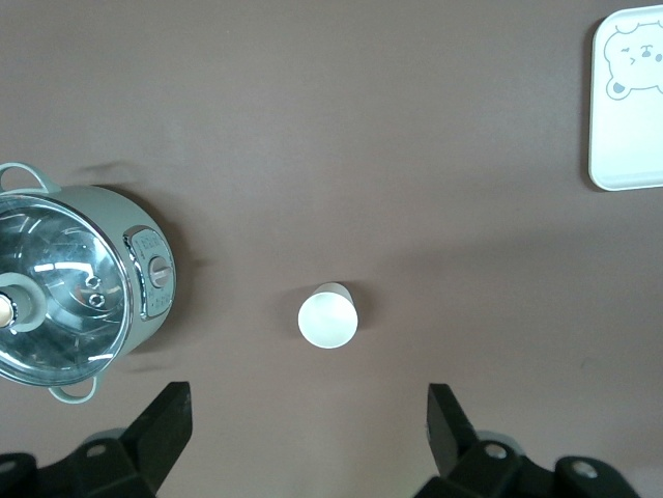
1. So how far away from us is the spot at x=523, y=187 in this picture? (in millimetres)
551 millimetres
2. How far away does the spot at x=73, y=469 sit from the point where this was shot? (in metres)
0.099 metres
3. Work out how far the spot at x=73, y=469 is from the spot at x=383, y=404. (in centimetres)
58.0 centimetres
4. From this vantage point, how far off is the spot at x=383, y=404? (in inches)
24.8 inches
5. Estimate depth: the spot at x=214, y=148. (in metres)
0.566 metres
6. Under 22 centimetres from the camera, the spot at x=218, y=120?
no
